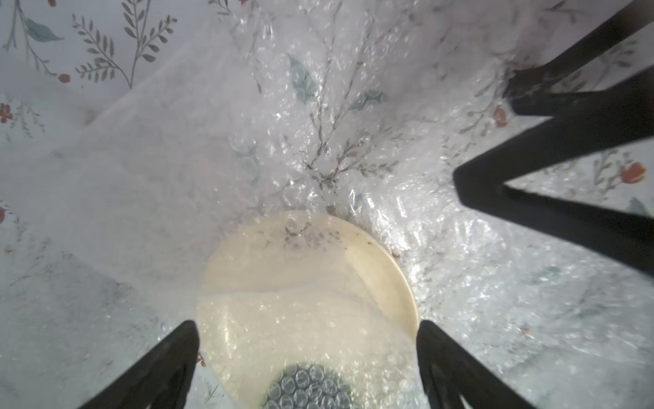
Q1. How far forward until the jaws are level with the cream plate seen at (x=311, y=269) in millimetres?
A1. 64

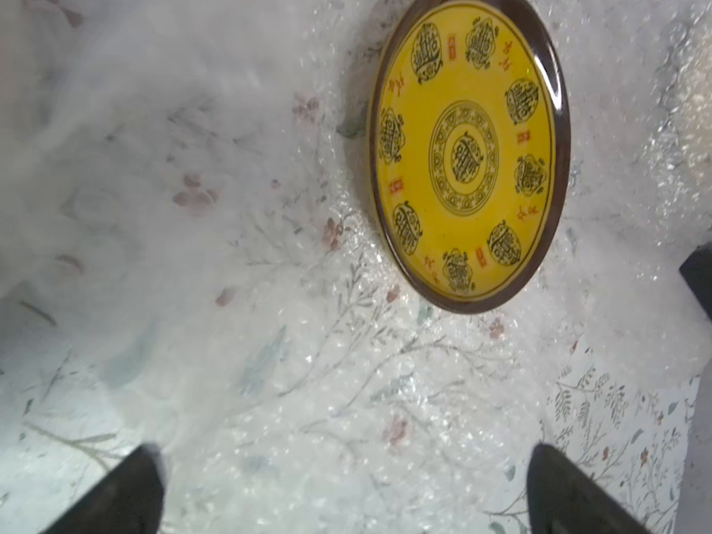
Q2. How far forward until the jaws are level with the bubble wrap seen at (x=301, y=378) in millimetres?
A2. 61

